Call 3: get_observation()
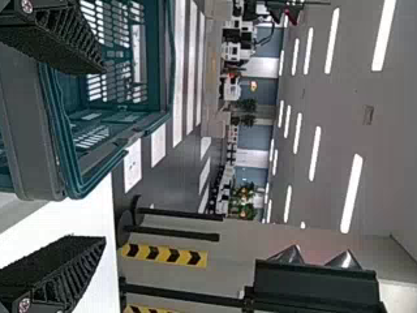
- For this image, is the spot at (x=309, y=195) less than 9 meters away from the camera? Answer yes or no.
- yes
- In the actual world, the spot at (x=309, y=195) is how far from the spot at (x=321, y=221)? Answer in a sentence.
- The straight-line distance between the spot at (x=309, y=195) and the spot at (x=321, y=221) is 1.10 meters.
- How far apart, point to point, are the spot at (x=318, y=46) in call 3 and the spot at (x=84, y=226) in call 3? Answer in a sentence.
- Measured in 3D, the distance from the spot at (x=318, y=46) in call 3 to the spot at (x=84, y=226) in call 3 is 7.63 meters.
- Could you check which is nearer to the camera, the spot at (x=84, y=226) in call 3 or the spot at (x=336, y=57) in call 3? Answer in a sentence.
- Of the spot at (x=84, y=226) in call 3 and the spot at (x=336, y=57) in call 3, the camera is closer to the spot at (x=84, y=226) in call 3.
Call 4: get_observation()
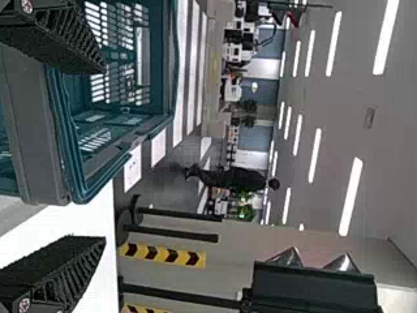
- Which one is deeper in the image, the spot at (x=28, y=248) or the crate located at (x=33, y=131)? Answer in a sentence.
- Depth comparison of the crate located at (x=33, y=131) and the spot at (x=28, y=248): the farther is the spot at (x=28, y=248).
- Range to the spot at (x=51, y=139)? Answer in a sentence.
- The image puts the spot at (x=51, y=139) at a depth of 0.19 meters.
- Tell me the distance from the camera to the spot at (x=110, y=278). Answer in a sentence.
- The z-distance from the camera to the spot at (x=110, y=278) is 0.67 meters.
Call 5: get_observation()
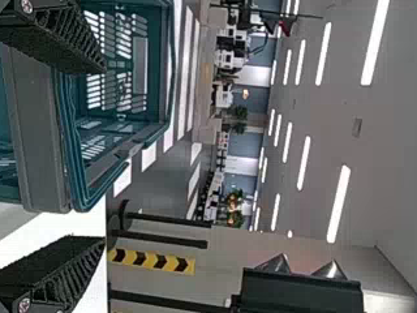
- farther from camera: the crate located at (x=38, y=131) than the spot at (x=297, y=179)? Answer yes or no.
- no
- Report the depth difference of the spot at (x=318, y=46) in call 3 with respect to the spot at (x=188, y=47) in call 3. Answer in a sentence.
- Seen from the camera, the spot at (x=318, y=46) in call 3 lies further off than the spot at (x=188, y=47) in call 3 by about 2.43 meters.
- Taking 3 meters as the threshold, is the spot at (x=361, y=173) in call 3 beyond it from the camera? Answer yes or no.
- yes
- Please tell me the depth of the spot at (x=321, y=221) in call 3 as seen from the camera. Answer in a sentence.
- The distance between the lens and the spot at (x=321, y=221) in call 3 is 5.46 meters.
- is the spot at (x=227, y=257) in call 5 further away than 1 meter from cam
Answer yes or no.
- yes
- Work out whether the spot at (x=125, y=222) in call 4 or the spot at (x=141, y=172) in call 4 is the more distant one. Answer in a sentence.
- From the camera's viewpoint, the farther of the spot at (x=125, y=222) in call 4 and the spot at (x=141, y=172) in call 4 is the spot at (x=141, y=172) in call 4.
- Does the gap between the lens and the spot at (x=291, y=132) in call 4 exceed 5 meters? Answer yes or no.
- yes
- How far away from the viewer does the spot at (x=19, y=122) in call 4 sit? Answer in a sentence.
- The spot at (x=19, y=122) in call 4 has a depth from the camera of 0.19 meters.
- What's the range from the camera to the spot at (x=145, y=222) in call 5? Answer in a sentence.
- The depth of the spot at (x=145, y=222) in call 5 is 3.19 meters.
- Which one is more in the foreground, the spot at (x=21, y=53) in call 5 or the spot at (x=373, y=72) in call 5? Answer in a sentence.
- Between the spot at (x=21, y=53) in call 5 and the spot at (x=373, y=72) in call 5, the one more in the foreground is the spot at (x=21, y=53) in call 5.
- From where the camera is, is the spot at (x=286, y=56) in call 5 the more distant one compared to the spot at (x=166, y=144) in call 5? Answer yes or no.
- yes
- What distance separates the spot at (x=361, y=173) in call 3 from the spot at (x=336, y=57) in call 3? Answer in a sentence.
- A straight line from the spot at (x=361, y=173) in call 3 to the spot at (x=336, y=57) in call 3 would be 2.69 meters long.
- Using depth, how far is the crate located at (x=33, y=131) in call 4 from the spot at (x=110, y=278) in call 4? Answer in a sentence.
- The crate located at (x=33, y=131) in call 4 and the spot at (x=110, y=278) in call 4 are 0.58 meters apart.
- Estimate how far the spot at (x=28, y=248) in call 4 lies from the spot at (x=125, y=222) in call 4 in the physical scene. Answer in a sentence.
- The Euclidean distance from the spot at (x=125, y=222) in call 4 to the spot at (x=28, y=248) in call 4 measures 2.28 meters.
